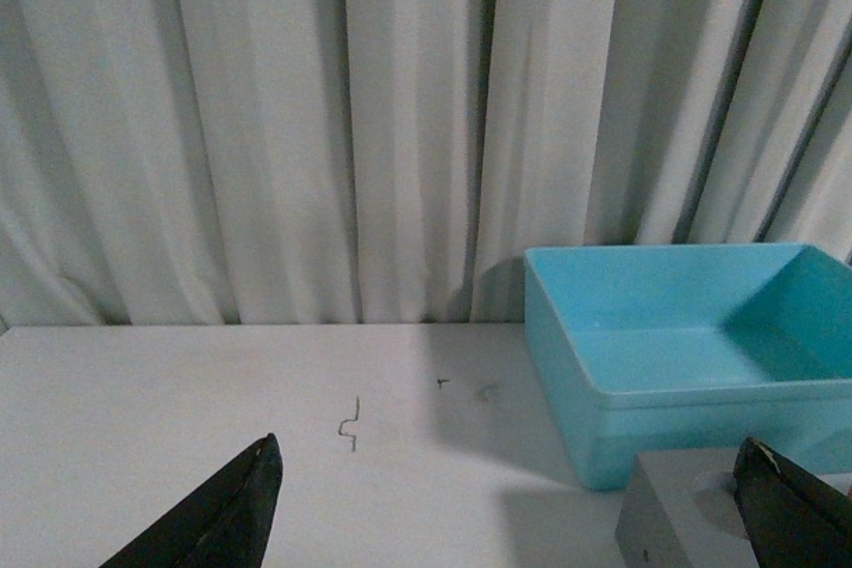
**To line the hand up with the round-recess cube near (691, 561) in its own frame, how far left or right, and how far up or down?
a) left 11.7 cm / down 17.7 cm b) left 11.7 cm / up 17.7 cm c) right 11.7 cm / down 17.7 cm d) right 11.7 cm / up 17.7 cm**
c

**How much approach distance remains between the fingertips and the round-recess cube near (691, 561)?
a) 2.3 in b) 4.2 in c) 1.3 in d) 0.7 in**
b

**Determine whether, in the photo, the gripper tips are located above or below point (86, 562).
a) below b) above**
b

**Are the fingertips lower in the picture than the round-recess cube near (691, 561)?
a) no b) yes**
a

